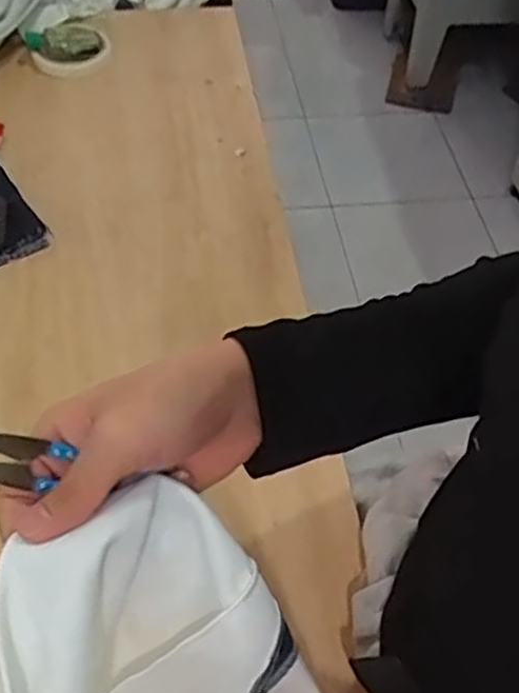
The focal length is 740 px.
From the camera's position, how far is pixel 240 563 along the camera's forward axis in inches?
15.24

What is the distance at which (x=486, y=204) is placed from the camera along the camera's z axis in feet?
7.214

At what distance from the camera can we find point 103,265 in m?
0.739

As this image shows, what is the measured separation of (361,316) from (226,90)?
582 millimetres

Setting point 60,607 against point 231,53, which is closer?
point 60,607

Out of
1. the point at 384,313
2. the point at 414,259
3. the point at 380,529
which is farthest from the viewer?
the point at 414,259

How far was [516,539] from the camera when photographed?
33.1 cm

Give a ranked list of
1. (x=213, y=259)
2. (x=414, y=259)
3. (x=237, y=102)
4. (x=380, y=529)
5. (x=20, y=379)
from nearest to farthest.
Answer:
(x=380, y=529) < (x=20, y=379) < (x=213, y=259) < (x=237, y=102) < (x=414, y=259)

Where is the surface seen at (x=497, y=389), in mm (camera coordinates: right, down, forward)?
(112, 21, 342)

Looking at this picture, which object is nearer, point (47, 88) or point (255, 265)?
point (255, 265)

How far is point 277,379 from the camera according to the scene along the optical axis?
0.415m

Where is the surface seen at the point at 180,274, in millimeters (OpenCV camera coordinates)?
(-78, -69, 753)

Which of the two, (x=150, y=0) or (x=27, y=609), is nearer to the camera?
(x=27, y=609)

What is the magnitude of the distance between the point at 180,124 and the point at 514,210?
155.1cm

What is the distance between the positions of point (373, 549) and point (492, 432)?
201 mm

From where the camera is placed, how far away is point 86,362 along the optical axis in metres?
0.668

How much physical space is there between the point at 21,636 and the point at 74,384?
1.097ft

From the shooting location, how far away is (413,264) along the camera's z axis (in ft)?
7.226

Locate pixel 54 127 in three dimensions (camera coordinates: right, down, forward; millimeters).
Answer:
(-231, -243, 885)

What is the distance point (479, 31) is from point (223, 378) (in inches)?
89.16

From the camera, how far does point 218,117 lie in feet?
2.975

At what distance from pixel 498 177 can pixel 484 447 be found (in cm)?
203.4

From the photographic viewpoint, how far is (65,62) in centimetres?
94.7
